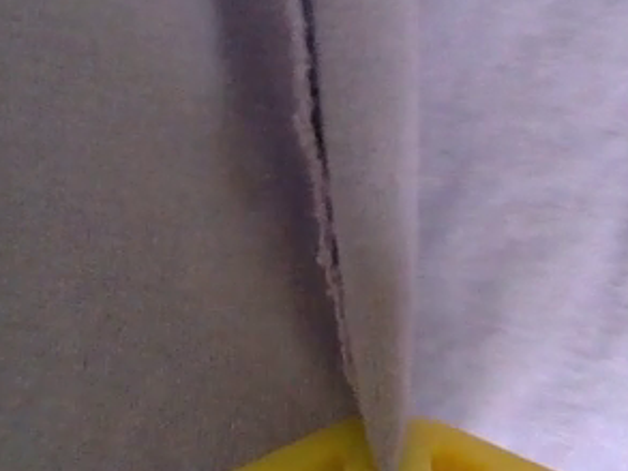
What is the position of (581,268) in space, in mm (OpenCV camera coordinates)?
(37, 5, 115)

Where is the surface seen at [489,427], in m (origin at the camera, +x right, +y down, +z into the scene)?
(0.024, 0.026, 0.117)

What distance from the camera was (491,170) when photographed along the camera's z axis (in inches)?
4.34

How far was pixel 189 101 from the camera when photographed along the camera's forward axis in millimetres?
101

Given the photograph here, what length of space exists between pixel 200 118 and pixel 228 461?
44 millimetres

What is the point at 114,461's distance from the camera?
0.111 m

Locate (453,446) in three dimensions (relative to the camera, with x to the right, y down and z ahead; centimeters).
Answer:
(1.4, 2.1, 8.4)

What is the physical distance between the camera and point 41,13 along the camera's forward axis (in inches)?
3.76

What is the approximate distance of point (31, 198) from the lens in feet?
0.330

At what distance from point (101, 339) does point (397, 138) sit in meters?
0.044

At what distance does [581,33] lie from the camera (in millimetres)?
108

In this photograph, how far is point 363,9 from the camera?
99 mm

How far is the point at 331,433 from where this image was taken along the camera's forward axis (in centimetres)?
8.8

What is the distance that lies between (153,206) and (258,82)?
20 mm

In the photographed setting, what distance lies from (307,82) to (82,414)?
0.164 feet

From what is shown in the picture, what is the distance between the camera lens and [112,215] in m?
0.103

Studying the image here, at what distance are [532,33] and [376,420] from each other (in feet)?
0.177
